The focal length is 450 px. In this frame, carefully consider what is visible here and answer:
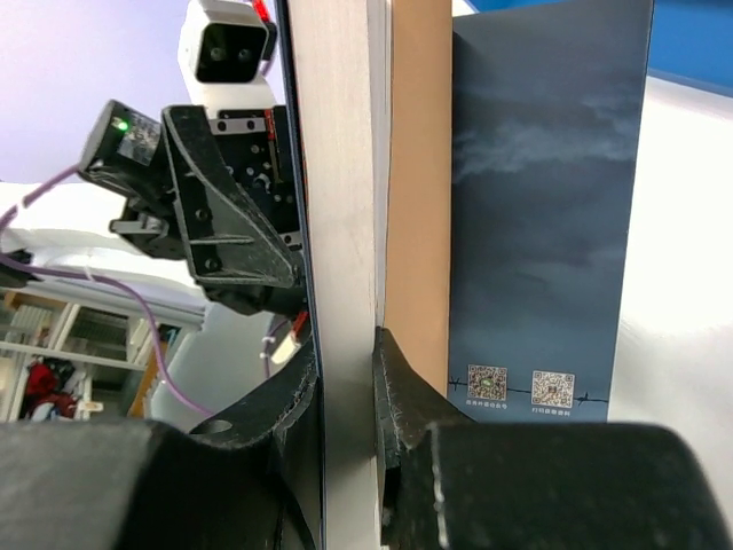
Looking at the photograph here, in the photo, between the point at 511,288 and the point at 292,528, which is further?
the point at 511,288

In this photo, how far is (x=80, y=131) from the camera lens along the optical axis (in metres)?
0.661

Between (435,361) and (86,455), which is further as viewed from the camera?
(435,361)

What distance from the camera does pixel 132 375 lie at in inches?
106.02

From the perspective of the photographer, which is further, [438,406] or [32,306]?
[32,306]

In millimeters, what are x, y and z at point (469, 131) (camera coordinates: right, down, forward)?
(42, -61, 188)

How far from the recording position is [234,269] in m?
0.261

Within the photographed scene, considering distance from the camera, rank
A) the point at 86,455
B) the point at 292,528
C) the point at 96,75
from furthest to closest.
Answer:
the point at 96,75 > the point at 292,528 > the point at 86,455

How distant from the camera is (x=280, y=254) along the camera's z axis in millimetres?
228

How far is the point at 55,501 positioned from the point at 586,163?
18.8 centimetres

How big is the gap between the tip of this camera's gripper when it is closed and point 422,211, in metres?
0.059

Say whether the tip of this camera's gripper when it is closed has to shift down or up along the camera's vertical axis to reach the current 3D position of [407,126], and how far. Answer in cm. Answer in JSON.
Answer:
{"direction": "up", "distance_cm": 7.1}

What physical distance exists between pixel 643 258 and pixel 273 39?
0.292 metres

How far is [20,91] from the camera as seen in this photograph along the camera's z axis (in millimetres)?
609

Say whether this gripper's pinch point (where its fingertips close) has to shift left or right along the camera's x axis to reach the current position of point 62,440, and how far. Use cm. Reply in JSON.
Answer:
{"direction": "left", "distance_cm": 1.7}

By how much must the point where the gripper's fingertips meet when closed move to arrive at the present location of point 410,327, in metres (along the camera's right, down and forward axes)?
(0.022, 0.000, 0.032)

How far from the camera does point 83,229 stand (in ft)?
1.345

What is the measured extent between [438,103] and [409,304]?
0.254 feet

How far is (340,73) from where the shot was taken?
0.090m

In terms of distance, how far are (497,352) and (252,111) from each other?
0.218 metres

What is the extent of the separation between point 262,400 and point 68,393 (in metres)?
2.910

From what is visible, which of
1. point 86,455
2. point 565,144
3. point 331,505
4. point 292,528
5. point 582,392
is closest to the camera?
point 86,455

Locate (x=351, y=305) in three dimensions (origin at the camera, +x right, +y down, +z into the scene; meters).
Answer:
(-0.004, 0.006, 0.108)

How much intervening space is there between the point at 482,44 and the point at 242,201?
0.462ft

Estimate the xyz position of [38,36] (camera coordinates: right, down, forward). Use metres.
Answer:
(-0.432, -0.317, 0.586)

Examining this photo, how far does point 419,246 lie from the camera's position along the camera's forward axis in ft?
0.587

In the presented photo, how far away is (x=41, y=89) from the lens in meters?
0.618
